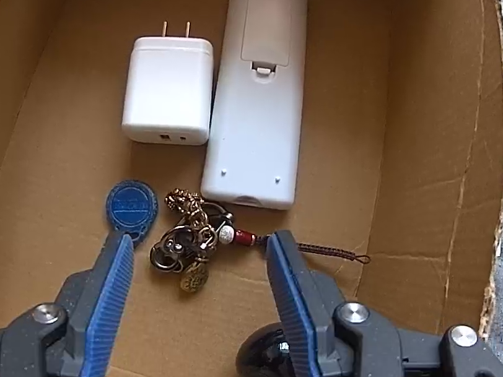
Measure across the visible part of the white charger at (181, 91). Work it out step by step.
True span ≈ 4.3 cm
Edge pixels: (126, 86), (212, 94)
Span in pixels = √((212 - 126)² + (94 - 86)²) = 86 px
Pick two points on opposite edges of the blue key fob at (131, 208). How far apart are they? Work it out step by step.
True span ≈ 2.9 cm
Edge pixels: (109, 192), (153, 224)
Span in pixels = √((153 - 109)² + (224 - 192)²) = 54 px
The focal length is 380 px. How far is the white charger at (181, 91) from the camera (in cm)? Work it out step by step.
Distance = focal length · true span / span in pixels = 380 · 4.3 / 86 = 19.0 cm
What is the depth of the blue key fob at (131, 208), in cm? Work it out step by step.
Distance = focal length · true span / span in pixels = 380 · 2.9 / 54 = 20.4 cm
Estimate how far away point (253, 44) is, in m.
0.194
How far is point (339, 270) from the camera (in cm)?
18.3
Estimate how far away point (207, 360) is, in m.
0.175
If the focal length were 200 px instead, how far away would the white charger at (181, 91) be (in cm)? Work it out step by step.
Distance = focal length · true span / span in pixels = 200 · 4.3 / 86 = 10.0 cm
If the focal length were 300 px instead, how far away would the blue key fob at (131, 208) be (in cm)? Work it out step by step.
Distance = focal length · true span / span in pixels = 300 · 2.9 / 54 = 16.1 cm
